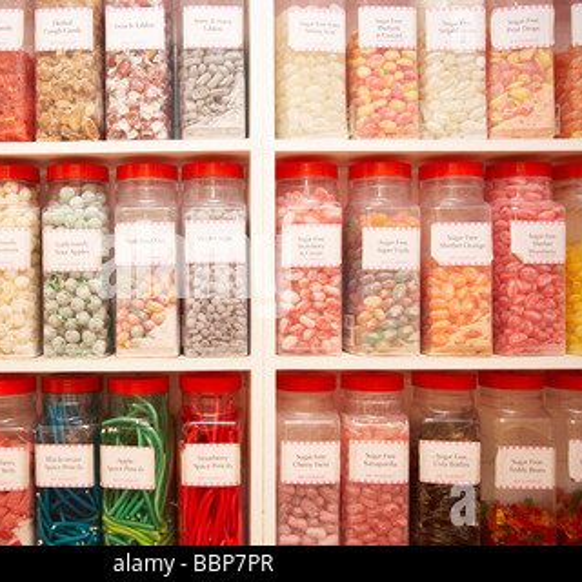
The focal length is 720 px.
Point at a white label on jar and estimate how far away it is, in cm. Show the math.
Pixel: (310, 462)
Edges: (280, 462), (339, 462)
Span in pixels = 339 - 280 = 59 px
Actual span: about 8.5 cm
Depth = focal length * actual span / span in pixels = 720 * 8.5 / 59 = 103.7 cm
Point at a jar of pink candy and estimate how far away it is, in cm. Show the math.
Pixel: (308, 259)
Edges: (308, 162), (308, 353)
Span in pixels = 353 - 162 = 191 px
Actual span: about 27.8 cm
Depth = focal length * actual span / span in pixels = 720 * 27.8 / 191 = 104.8 cm
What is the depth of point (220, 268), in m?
1.056
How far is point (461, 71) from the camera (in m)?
1.067
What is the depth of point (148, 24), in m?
1.068
